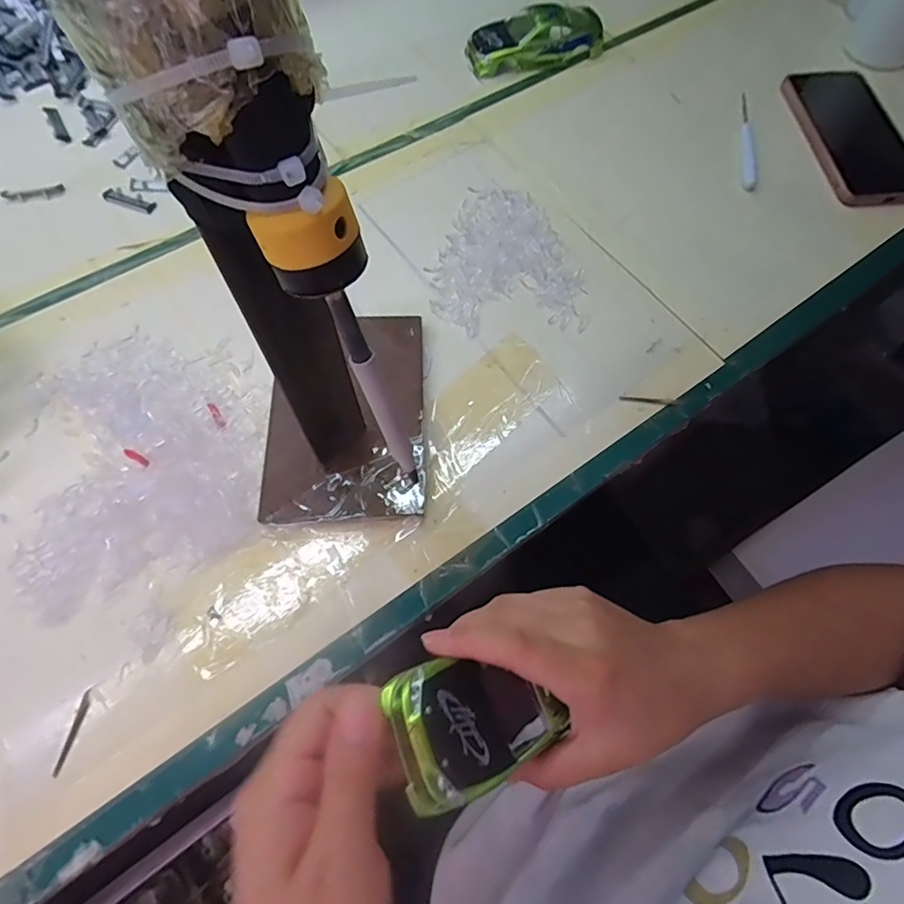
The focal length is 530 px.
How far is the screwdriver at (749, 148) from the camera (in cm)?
47.5
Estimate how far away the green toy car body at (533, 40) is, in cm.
50.4
